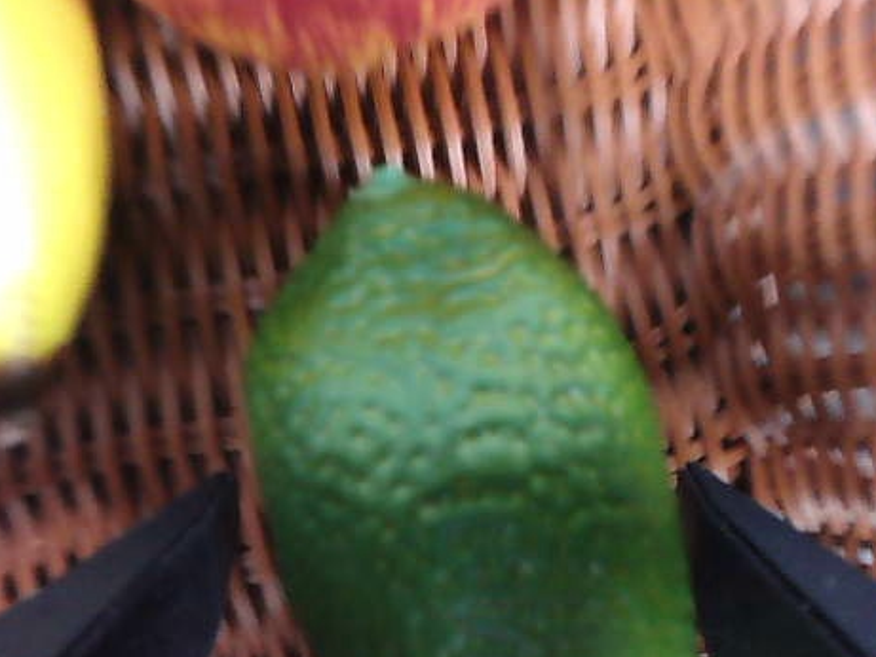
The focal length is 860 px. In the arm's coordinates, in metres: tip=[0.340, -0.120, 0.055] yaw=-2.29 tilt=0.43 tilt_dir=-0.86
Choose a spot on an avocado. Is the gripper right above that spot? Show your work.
Avocado: pixel (466, 464)
Where the gripper would land: (467, 493)
Gap right in the picture ≈ -0.002 m
Gap up in the picture ≈ 0.008 m
Picture right, in the arm's axes = (cos(yaw), sin(yaw)) = (cos(-2.29), sin(-2.29)) = (-0.659, -0.752)
Picture up, in the arm's axes = (-sin(yaw), cos(yaw)) = (0.752, -0.659)
Move = gap right × picture right + gap up × picture up = -0.002 × (-0.659, -0.752) + 0.008 × (0.752, -0.659) = (0.007, -0.004) m
New position = tip + move = (0.340, -0.120) + (0.007, -0.004) = (0.347, -0.124) m
Length of the move = √(0.007² + (-0.004)²) = 0.008 m
Lined up (within 0.02 m)? 0.008 < 0.02, so yes
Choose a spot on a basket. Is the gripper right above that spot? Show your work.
Basket: pixel (827, 211)
Where the gripper would land: (467, 493)
Gap right in the picture ≈ 0.054 m
Gap up in the picture ≈ 0.040 m
Picture right, in the arm's axes = (cos(yaw), sin(yaw)) = (cos(-2.29), sin(-2.29)) = (-0.659, -0.752)
Picture up, in the arm's axes = (-sin(yaw), cos(yaw)) = (0.752, -0.659)
Move = gap right × picture right + gap up × picture up = 0.054 × (-0.659, -0.752) + 0.040 × (0.752, -0.659) = (-0.006, -0.067) m
New position = tip + move = (0.340, -0.120) + (-0.006, -0.067) = (0.334, -0.187) m
Length of the move = √((-0.006)² + (-0.067)²) = 0.067 m
Lined up (within 0.02 m)? 0.067 ≥ 0.02, so no
